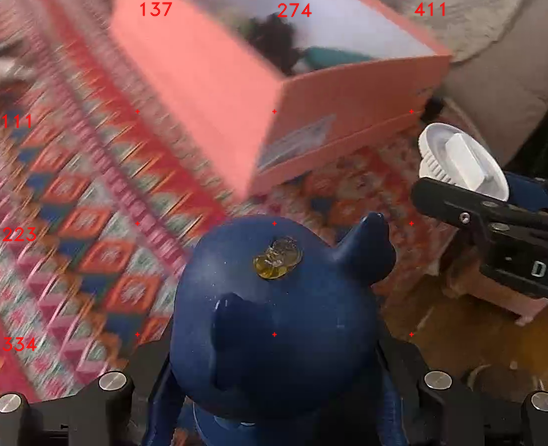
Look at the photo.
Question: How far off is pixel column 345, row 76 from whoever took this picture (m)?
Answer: Approximately 0.220 m.

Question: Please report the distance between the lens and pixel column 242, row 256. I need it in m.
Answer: Pixel column 242, row 256 sits about 0.080 m away.

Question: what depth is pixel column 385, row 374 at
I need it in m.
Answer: It's 0.074 m away.

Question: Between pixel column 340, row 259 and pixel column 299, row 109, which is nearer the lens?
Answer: Pixel column 340, row 259 is nearer the lens.

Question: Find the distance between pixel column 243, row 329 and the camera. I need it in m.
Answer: It's about 0.066 m away.

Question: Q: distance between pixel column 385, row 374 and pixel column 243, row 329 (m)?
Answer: Somewhere around 0.042 m.

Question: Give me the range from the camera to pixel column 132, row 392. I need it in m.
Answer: Its depth is about 0.066 m.

